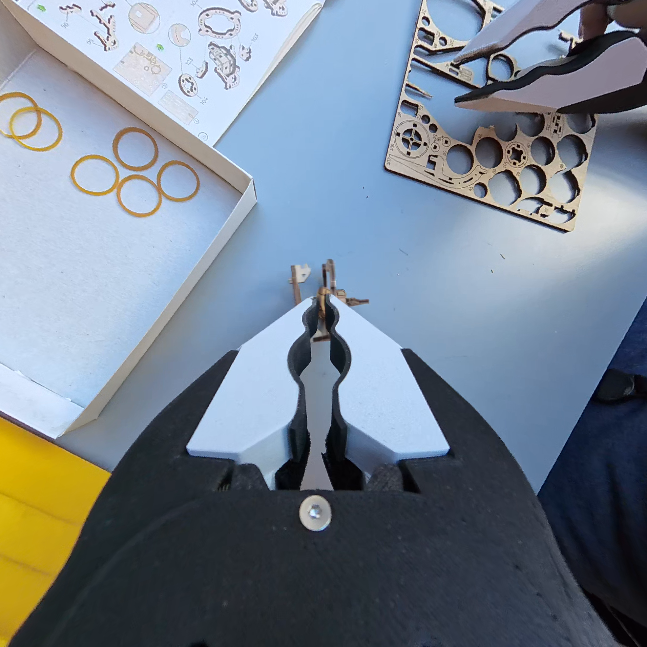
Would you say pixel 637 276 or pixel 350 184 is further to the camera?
pixel 637 276

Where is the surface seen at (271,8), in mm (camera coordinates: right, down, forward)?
(-37, -224, 193)

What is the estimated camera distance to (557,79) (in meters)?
0.17

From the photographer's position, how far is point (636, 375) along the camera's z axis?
0.23 meters

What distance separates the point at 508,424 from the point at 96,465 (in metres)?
0.31

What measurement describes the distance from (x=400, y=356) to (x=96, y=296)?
20.1 centimetres

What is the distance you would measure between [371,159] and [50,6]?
9.14 inches

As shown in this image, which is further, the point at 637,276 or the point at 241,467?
the point at 637,276

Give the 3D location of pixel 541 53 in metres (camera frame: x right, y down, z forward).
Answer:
(0.193, -0.240, 0.242)

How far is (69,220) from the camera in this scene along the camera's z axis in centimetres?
18.0

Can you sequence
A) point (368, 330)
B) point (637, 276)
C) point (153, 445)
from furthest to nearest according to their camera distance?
point (637, 276) → point (368, 330) → point (153, 445)

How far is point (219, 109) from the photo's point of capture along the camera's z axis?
19.5cm

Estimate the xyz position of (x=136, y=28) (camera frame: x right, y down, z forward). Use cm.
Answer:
(-12.8, -20.2, 18.6)

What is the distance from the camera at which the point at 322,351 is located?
0.21 meters

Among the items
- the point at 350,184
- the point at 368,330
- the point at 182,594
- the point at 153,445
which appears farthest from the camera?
the point at 350,184

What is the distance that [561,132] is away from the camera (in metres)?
0.24

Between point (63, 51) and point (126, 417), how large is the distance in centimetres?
23.1

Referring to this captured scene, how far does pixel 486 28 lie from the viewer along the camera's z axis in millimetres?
166

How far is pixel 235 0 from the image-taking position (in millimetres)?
190

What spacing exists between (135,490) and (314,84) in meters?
0.27

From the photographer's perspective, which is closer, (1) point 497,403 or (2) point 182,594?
(2) point 182,594

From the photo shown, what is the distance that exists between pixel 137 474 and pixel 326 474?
172mm

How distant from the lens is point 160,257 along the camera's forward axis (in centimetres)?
18.9
